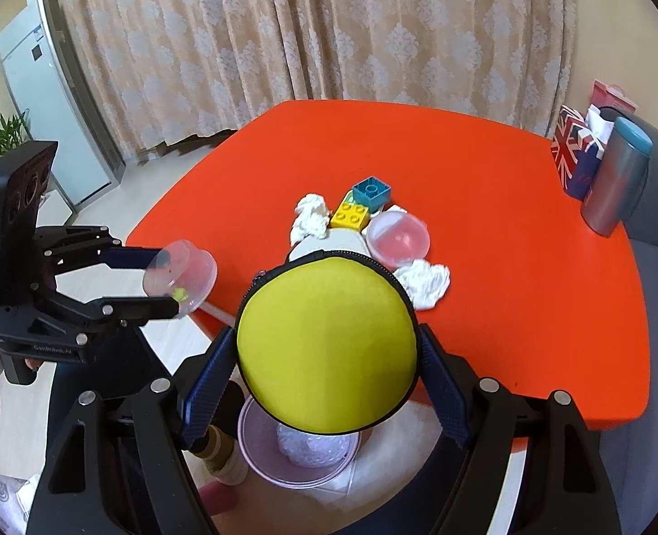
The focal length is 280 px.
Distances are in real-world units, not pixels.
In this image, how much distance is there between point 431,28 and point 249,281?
1.20 metres

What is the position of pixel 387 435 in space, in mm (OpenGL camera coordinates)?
(137, -390, -554)

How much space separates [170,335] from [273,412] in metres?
0.87

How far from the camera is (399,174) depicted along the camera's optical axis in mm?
351

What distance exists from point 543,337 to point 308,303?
22.8 cm

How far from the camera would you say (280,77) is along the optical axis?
1.05 meters

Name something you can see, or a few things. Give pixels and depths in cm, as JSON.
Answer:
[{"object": "yellow zip pouch", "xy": [325, 343], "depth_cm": 9.7}]

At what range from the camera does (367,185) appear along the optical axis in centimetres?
29.7

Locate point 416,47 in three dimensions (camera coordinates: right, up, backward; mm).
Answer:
(365, 889, -833)

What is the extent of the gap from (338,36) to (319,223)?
1052mm

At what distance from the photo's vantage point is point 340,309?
9.7 centimetres

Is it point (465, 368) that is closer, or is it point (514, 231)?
point (465, 368)

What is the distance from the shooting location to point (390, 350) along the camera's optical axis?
0.10m

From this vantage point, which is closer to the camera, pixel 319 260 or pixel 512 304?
pixel 319 260

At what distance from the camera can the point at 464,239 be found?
270 mm

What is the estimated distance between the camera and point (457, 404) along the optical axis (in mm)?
69

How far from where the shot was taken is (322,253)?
0.11 meters

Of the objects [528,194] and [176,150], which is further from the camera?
[176,150]
